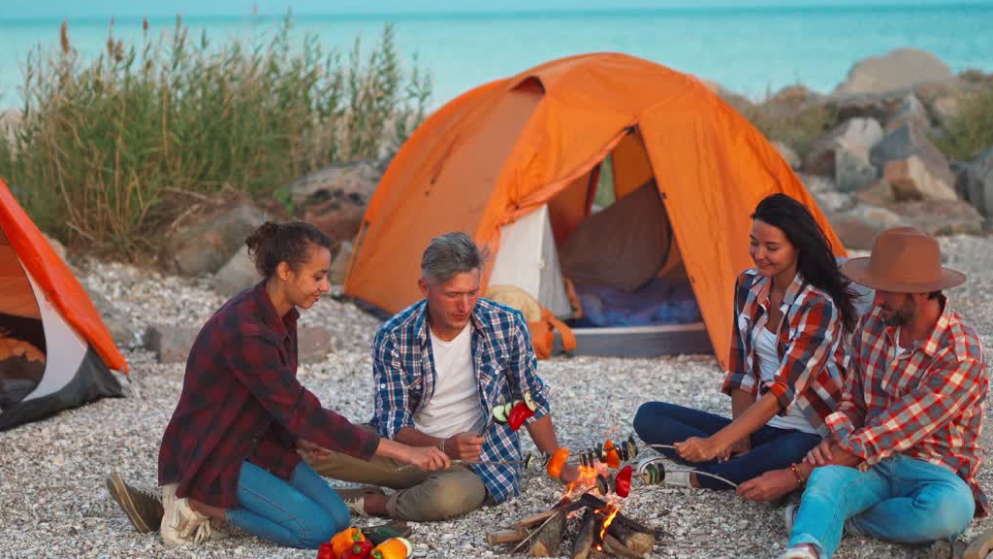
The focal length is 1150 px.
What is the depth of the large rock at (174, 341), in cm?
694.5
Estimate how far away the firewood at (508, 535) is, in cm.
387.5
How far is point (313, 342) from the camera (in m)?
7.078
